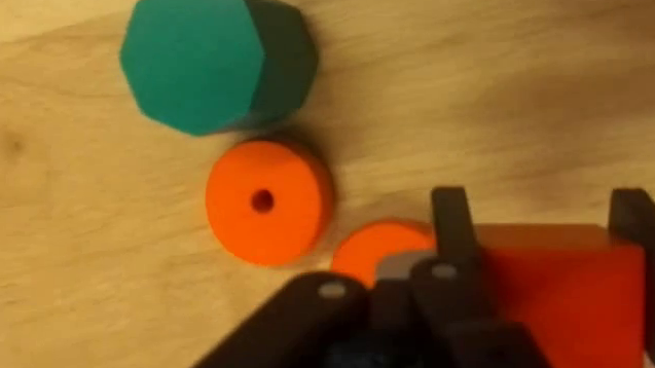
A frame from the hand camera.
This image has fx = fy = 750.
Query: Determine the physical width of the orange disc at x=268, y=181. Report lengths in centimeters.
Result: 3.7
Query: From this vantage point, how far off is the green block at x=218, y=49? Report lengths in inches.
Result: 7.1
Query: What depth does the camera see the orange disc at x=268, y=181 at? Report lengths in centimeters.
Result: 21.1
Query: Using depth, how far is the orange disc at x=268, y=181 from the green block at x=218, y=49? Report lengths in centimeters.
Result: 4.5
